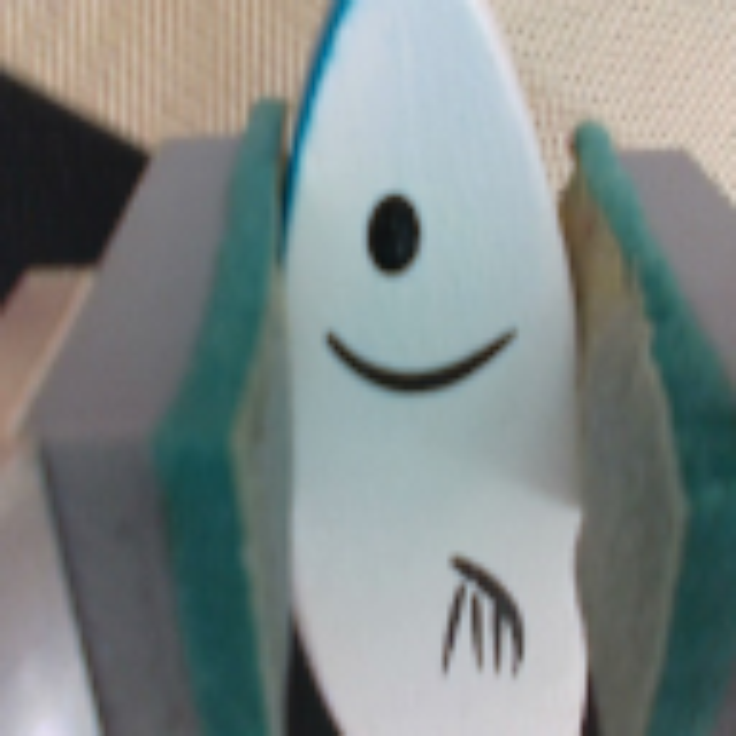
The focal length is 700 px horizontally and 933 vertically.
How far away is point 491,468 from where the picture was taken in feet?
0.222

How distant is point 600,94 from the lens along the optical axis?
0.453 ft

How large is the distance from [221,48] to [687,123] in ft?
0.302

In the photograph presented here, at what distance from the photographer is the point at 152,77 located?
5.39 inches

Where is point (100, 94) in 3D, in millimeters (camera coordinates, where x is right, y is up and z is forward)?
(-52, 41, 138)

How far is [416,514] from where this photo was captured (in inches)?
2.70

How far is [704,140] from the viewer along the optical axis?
141 millimetres

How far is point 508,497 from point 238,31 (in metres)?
0.096

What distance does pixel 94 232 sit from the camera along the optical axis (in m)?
0.143

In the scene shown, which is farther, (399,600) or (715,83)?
(715,83)

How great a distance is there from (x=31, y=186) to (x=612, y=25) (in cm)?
11.6

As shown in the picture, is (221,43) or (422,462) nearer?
(422,462)

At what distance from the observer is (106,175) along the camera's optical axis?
140 millimetres

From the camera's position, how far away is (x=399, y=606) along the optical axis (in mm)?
70

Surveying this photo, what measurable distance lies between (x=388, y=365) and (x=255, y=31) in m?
0.087

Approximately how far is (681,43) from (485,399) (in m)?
0.099

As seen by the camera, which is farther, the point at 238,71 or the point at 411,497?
the point at 238,71

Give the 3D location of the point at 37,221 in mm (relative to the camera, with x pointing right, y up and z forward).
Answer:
(-67, 23, 143)

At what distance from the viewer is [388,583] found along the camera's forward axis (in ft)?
0.229

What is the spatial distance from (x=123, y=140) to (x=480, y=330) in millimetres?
99

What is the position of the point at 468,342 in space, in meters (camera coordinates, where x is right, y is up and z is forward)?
(0.010, 0.002, 0.066)
